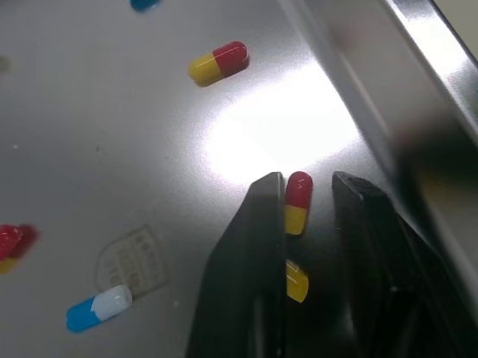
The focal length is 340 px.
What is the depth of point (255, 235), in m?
0.071
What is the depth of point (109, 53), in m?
0.124
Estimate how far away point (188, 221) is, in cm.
10.9
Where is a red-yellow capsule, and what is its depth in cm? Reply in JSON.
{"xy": [229, 58], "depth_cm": 11.2}
